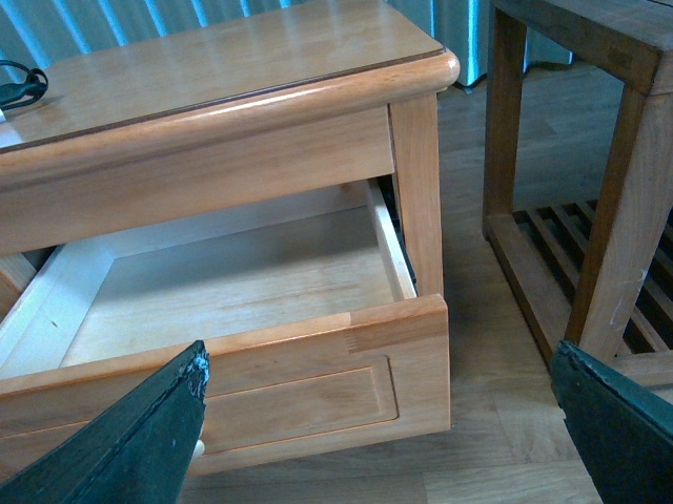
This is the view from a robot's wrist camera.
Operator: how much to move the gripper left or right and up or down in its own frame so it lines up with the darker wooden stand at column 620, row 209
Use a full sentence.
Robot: The in-plane displacement from the gripper axis to the darker wooden stand at column 620, row 209 amounts to 25.1 cm right and 8.3 cm down.
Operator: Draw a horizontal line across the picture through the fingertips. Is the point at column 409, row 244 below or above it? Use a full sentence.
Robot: The point at column 409, row 244 appears above the fingertips in the picture.
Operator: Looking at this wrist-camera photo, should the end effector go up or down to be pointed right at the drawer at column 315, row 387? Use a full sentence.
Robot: In the camera picture, the vertical way to aim at the drawer at column 315, row 387 is down.
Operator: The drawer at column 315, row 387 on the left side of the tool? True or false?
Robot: True.
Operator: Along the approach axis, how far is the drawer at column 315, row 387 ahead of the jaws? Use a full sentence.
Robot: Along the tool axis, the drawer at column 315, row 387 sits beyond the tool tip by 12.0 cm.
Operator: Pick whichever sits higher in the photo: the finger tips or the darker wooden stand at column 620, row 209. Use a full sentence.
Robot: The darker wooden stand at column 620, row 209 is higher in the photo.
